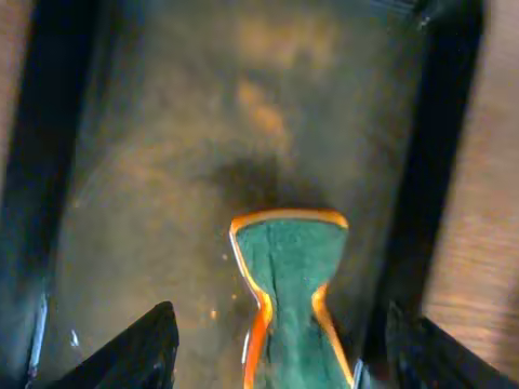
pixel of the sponge: (289,269)
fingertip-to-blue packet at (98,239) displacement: not in frame
